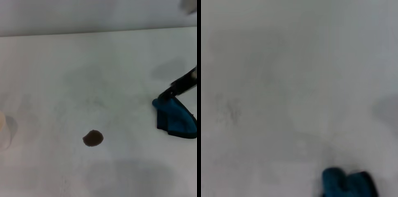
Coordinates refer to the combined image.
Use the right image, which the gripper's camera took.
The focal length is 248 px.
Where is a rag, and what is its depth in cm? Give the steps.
Position in the image: (348, 183)
Edge pixels: (322, 182), (373, 182)
Apparent span = 373 - 322 = 51 px
Actual span: about 5.3 cm
Depth = focal length * actual span / apparent span = 248 * 5.3 / 51 = 25.8 cm
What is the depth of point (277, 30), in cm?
34.3
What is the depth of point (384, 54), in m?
0.31
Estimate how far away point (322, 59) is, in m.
0.32
